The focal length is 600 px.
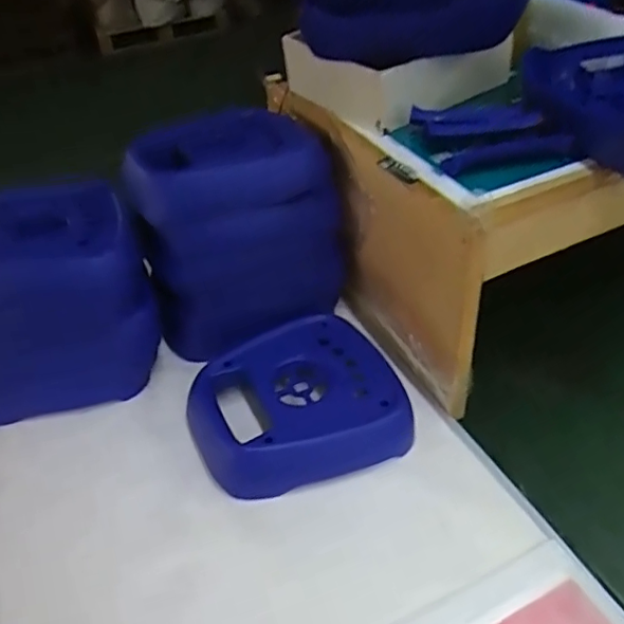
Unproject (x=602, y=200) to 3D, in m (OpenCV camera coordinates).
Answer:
(0.208, -0.080, 0.436)

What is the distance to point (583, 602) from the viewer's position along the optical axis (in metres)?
0.393

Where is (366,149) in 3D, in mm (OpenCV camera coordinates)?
(45, -134, 498)

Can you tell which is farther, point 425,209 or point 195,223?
point 195,223

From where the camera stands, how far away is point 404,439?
0.492 m

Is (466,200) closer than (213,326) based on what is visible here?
Yes

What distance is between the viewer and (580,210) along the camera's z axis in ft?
1.417

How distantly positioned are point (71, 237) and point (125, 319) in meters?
0.084

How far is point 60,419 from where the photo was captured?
537 millimetres

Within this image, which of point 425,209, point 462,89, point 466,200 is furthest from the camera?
point 462,89

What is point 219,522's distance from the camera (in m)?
0.454

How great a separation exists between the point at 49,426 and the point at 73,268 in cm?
15.6

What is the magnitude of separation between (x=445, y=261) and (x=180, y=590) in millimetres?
310

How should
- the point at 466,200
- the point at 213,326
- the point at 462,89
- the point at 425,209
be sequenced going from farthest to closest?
the point at 213,326 > the point at 462,89 > the point at 425,209 > the point at 466,200

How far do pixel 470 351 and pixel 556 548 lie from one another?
152 millimetres

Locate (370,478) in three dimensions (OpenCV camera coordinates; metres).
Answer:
(0.047, 0.133, 0.476)

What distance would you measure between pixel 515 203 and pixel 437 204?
0.172 feet

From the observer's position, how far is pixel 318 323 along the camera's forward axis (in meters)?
0.563

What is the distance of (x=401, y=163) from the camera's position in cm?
45.4

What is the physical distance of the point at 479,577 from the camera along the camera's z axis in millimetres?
412

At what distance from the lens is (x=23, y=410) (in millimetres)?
549

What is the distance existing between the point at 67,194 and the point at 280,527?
1.214 feet

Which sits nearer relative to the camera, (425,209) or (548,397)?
(425,209)
